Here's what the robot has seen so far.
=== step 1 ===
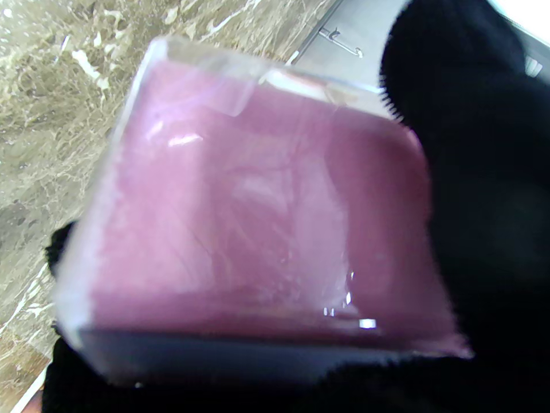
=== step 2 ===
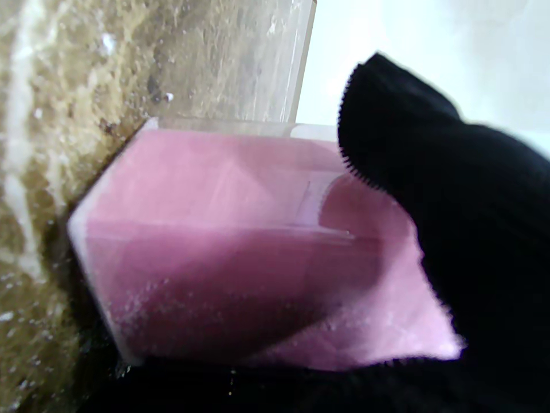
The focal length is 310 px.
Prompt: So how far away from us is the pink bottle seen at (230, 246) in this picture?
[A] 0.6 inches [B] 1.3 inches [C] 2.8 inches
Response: [C]

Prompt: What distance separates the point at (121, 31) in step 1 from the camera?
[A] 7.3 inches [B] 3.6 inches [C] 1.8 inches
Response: [A]

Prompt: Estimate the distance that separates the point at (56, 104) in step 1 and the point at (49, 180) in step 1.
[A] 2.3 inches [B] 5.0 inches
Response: [A]

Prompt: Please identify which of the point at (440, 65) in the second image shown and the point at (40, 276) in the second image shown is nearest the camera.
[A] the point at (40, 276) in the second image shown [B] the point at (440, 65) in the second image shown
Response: [A]

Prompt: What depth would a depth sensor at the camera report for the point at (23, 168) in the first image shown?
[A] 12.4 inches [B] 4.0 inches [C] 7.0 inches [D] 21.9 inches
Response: [C]

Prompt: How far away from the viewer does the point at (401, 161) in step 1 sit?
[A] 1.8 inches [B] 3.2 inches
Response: [B]

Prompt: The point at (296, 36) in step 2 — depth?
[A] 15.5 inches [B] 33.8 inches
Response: [A]

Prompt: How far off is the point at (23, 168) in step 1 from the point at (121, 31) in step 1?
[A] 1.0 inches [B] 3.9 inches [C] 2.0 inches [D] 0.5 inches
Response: [B]

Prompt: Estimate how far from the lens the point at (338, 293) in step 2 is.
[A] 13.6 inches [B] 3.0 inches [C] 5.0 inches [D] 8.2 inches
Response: [B]

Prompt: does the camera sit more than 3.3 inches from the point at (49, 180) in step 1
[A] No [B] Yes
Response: [B]

